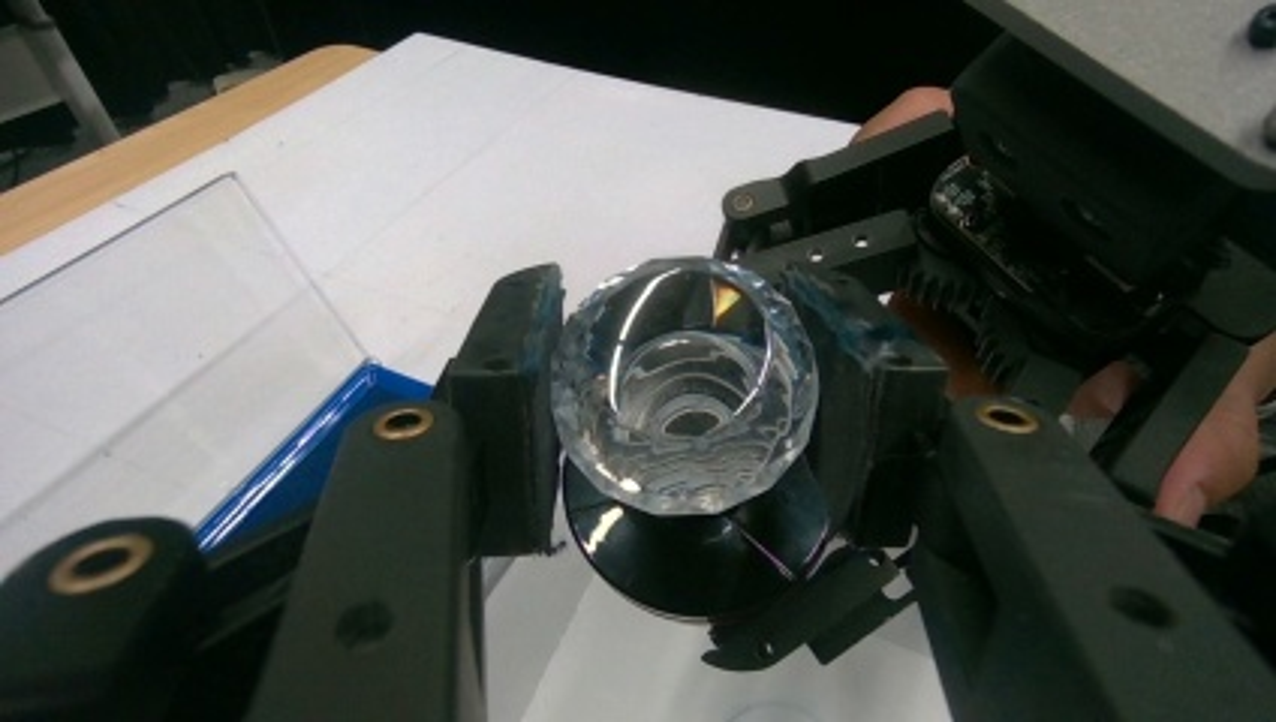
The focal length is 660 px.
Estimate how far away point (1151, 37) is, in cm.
7.9
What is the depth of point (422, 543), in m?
0.059
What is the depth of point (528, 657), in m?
0.199
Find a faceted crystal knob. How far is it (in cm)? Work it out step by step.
Location: (684, 386)
Opposite edges: (684, 260), (684, 512)
Apparent span = 512 - 260 = 252 px
True span ≈ 3.6 cm
Depth = focal length · true span / apparent span = 660 · 3.6 / 252 = 9.4 cm
